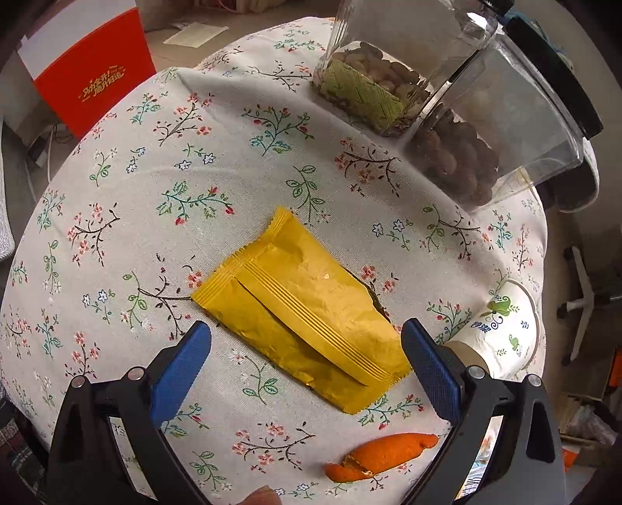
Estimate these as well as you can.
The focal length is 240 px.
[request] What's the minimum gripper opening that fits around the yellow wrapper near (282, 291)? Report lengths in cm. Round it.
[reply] 7 cm
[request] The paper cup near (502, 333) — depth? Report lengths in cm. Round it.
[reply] 11 cm
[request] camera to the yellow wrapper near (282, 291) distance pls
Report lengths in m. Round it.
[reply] 0.13 m
